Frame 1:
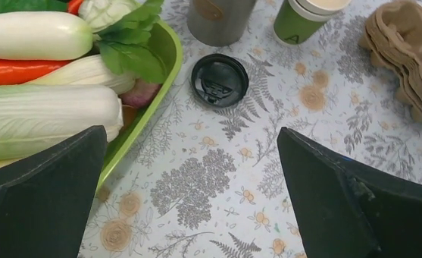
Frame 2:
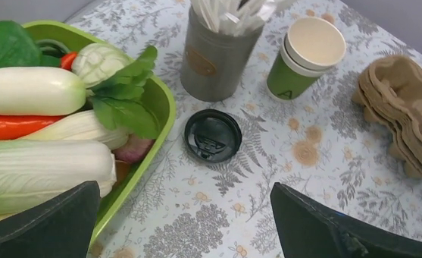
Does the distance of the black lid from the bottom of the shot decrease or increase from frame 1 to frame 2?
decrease

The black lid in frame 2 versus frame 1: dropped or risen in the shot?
dropped

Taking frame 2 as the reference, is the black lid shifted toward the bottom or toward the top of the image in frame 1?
toward the top

